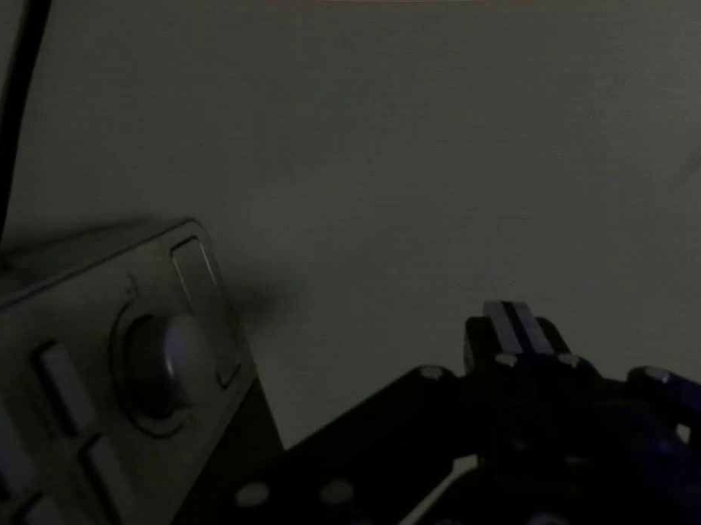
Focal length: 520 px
- Planning a pinch grasp: is the round knob seen at (170, 356) narrower than the 1 centimetre finger gap? True or false?
- false
- Tell me the distance from the viewpoint to the round knob seen at (170, 356). Round it.
- 16 centimetres
